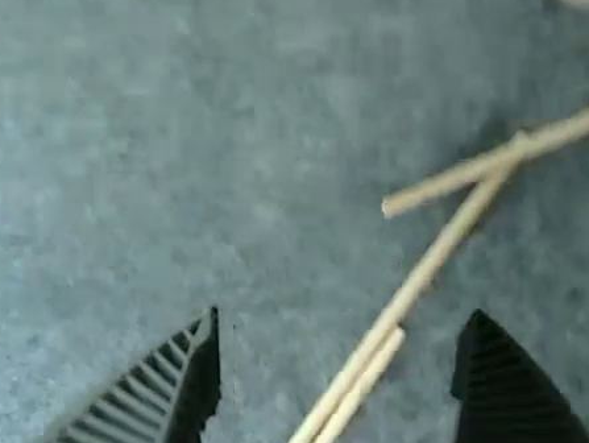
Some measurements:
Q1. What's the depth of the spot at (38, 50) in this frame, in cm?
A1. 27.0

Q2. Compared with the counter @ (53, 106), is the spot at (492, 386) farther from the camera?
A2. No.

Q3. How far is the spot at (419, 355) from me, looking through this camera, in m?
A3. 0.218

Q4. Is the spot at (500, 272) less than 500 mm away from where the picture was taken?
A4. Yes.

